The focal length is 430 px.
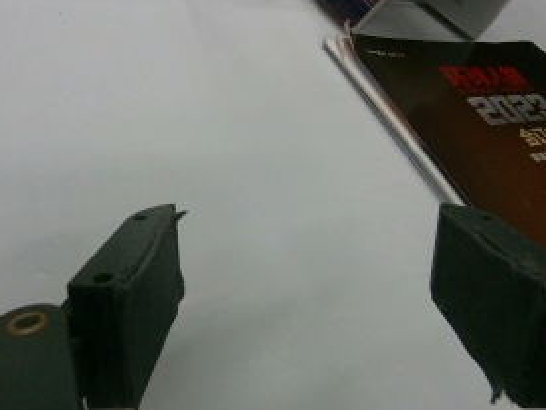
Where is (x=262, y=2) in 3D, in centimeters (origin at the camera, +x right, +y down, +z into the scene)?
(-0.6, -11.9, 25.2)

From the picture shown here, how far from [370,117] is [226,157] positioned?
0.087 metres

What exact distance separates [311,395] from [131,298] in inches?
3.04

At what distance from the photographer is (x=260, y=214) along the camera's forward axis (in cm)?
15.7

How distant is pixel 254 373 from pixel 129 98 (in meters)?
0.115

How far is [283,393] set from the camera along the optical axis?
12.1 centimetres

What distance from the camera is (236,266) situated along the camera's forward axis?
14.1 centimetres

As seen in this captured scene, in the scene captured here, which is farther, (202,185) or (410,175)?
(410,175)

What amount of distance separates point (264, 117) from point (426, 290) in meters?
0.098

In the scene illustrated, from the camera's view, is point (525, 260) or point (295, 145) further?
point (295, 145)

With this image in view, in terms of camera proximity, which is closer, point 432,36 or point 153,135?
point 153,135

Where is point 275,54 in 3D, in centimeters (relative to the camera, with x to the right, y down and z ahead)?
(0.2, -7.9, 22.4)

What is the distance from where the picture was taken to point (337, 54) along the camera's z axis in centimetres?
23.8

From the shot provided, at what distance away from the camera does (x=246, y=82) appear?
0.661 feet

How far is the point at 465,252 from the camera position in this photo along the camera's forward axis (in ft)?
0.279

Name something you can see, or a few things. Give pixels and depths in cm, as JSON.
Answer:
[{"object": "black magazine", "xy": [535, 153], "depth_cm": 23.8}]

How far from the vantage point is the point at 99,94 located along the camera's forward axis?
0.550 feet

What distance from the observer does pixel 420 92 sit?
0.237m
